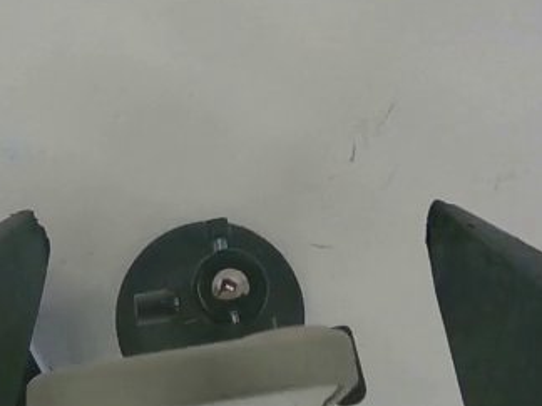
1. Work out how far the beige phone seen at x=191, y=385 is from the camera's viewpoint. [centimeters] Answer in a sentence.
Relative to the camera, the beige phone seen at x=191, y=385 sits at a depth of 12.9 cm.
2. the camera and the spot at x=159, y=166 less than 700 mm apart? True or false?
True
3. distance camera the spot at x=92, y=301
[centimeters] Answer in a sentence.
The distance from the camera to the spot at x=92, y=301 is 39.3 cm.
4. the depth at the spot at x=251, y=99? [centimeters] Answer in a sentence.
In this image, the depth of the spot at x=251, y=99 is roughly 44.3 cm.
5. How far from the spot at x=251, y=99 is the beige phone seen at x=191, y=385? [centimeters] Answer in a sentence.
Measured in 3D, the distance from the beige phone seen at x=191, y=385 to the spot at x=251, y=99 is 33.2 cm.
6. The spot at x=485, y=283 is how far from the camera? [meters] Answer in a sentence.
From where the picture was taken, the spot at x=485, y=283 is about 0.118 m away.
